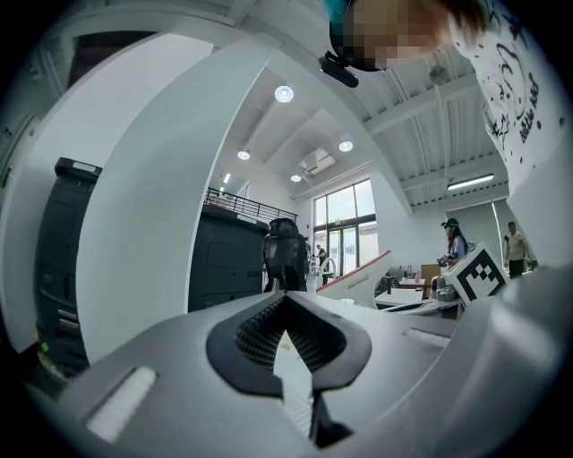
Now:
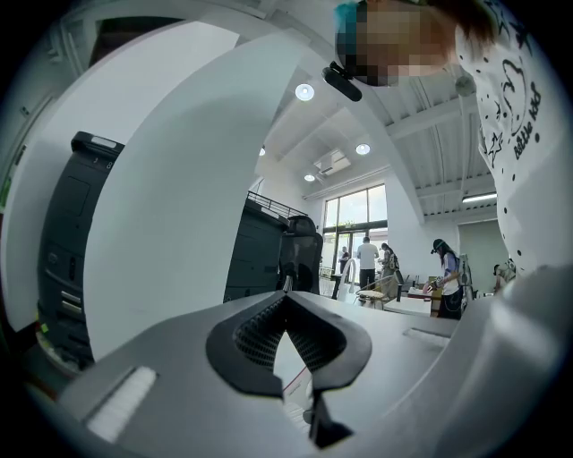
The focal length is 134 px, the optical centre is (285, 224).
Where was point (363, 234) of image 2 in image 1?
[353, 230]
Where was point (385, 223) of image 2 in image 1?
[373, 216]
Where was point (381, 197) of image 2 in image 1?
[368, 191]
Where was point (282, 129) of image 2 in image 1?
[265, 132]
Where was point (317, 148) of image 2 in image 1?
[301, 149]
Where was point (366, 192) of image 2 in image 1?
[353, 188]
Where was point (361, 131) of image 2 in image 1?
[340, 128]
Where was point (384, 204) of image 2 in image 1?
[371, 198]
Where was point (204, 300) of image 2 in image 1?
[168, 304]
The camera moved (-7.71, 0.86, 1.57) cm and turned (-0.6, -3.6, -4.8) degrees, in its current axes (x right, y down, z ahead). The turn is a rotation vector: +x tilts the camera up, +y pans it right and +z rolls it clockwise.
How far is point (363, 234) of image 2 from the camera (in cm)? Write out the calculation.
In image 1: (353, 230)
Lens distortion: small
With the camera's turn undone = (353, 230) rotated by (0.6, 3.6, 4.8) degrees = (363, 235)
Parallax in y = 235 - 234 = 1 px, too small to triangulate
Depth ~ 506.3 cm
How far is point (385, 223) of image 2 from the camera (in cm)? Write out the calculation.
In image 1: (373, 216)
Lens distortion: too large to triangulate
Depth ~ 438.2 cm
